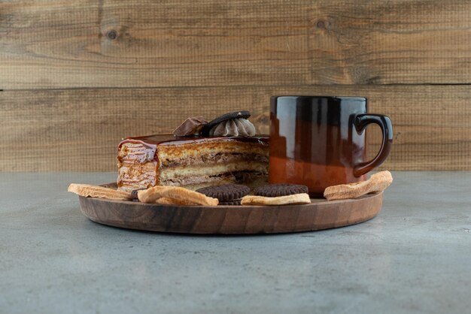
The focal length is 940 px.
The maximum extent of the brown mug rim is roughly 82 millimeters.
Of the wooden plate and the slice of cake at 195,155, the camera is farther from the slice of cake.
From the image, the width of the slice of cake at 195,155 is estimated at 65 millimeters.
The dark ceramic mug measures 104 millimeters across.
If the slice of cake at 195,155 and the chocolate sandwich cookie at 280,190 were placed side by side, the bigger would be the slice of cake.
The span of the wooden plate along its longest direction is 229 millimeters.
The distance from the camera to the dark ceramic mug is 800 millimeters.
